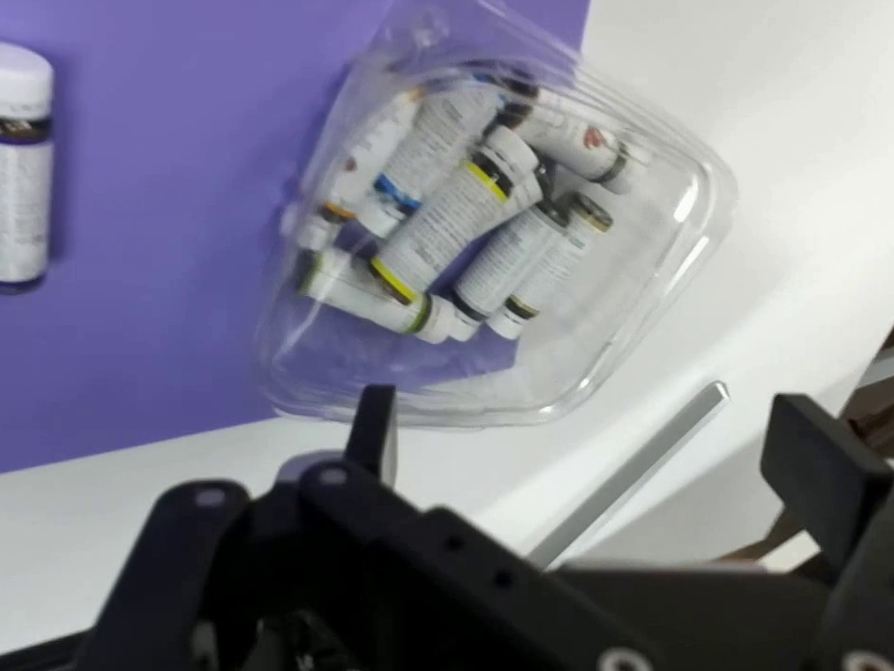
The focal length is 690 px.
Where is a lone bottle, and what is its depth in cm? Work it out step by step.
Position in the image: (7, 201)
Endpoints: (6, 43), (6, 285)
Span in the image = 285 - 43 = 242 px
Real span ≈ 7.8 cm
Distance from the camera = focal length · real span / span in the image = 690 · 7.8 / 242 = 22.2 cm
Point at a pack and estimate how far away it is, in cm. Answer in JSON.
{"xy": [631, 268], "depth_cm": 39.2}
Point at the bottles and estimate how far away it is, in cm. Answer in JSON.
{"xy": [443, 220], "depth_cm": 26.6}
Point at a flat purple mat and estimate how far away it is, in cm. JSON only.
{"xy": [161, 370], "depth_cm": 31.6}
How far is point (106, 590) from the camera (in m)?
0.408
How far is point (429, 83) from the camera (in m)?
0.250
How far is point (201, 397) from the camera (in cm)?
33.6
